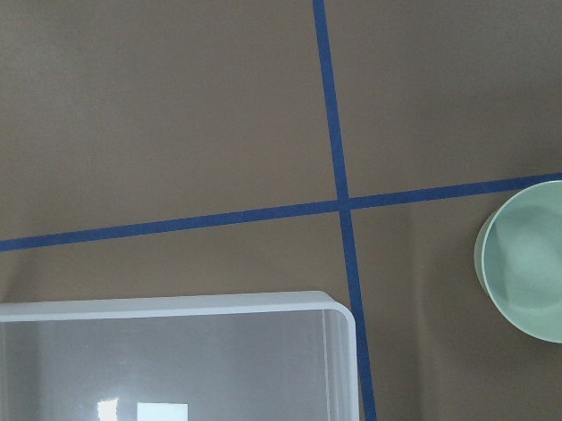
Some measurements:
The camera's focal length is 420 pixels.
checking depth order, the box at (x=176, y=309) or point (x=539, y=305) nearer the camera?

The box at (x=176, y=309).

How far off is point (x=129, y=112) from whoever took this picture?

37 cm.

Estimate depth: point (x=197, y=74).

37 cm.

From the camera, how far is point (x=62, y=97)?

38 cm.

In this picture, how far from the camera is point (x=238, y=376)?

36 cm.

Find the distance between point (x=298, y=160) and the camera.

36 cm.

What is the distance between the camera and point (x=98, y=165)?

37 cm.

